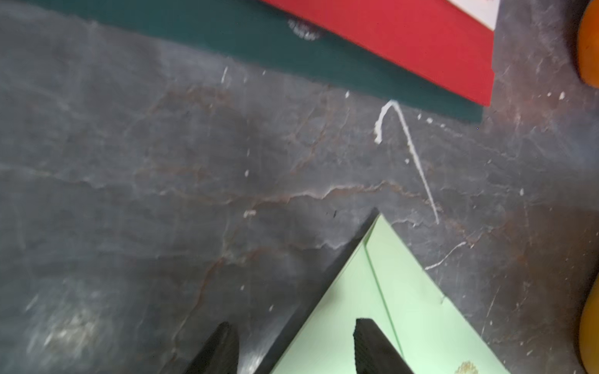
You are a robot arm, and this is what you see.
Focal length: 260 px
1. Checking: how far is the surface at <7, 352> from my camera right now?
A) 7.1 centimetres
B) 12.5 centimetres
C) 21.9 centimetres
A)
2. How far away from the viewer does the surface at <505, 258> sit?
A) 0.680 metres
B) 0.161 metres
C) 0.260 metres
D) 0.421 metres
B)
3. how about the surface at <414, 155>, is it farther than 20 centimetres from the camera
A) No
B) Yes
A)
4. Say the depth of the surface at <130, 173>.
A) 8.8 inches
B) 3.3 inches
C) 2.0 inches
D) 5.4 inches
B)
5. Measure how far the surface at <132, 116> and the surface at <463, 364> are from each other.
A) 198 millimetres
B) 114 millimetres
A)
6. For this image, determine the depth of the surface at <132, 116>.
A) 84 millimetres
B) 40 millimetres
A)
